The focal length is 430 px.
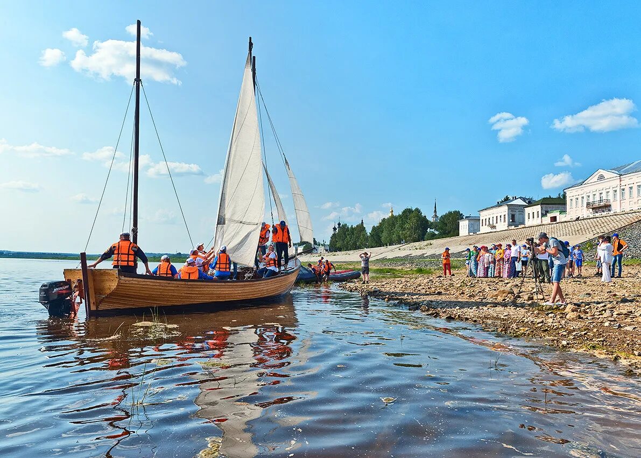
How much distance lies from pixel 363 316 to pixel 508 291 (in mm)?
5480

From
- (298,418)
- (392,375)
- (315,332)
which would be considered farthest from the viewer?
(315,332)

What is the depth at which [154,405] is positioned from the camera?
5.17m

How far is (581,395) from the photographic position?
5.47 meters

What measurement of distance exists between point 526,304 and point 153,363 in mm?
11029

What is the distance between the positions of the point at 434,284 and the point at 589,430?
19142 millimetres

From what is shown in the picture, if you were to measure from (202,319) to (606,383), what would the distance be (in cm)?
1031

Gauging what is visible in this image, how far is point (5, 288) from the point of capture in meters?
26.3

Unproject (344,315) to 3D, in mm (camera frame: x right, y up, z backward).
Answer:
(759, -2777, -13867)

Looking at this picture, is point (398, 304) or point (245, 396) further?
point (398, 304)

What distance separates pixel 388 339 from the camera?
956 centimetres

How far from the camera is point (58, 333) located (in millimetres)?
10547

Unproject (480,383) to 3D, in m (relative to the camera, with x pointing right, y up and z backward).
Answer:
(2.21, -2.15, -5.99)

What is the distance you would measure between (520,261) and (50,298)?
21.7 metres

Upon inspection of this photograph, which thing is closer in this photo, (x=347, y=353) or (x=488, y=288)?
(x=347, y=353)

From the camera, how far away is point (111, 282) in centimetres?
1278

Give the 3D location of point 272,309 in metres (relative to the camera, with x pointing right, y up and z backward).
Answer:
(-1.79, -2.96, -15.99)

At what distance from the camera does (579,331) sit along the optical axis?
923 cm

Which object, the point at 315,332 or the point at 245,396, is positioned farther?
the point at 315,332

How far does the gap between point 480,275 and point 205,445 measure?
2529 centimetres

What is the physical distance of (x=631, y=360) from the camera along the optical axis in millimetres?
7012

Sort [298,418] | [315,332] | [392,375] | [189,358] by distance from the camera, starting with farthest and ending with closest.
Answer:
[315,332]
[189,358]
[392,375]
[298,418]

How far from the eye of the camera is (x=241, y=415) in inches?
190
